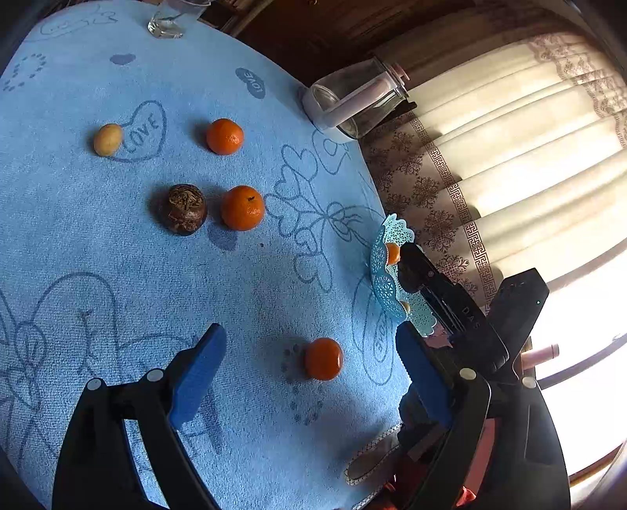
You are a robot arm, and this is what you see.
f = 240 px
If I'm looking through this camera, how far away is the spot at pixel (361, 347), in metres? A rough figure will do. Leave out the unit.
0.29
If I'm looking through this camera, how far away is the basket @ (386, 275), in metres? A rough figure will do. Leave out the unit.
0.30
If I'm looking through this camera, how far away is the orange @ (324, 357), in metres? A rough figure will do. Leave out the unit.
0.20
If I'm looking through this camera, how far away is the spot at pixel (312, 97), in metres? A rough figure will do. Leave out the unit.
0.39
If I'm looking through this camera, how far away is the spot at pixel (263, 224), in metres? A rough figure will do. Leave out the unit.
0.24
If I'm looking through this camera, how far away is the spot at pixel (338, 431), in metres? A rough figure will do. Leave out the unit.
0.21
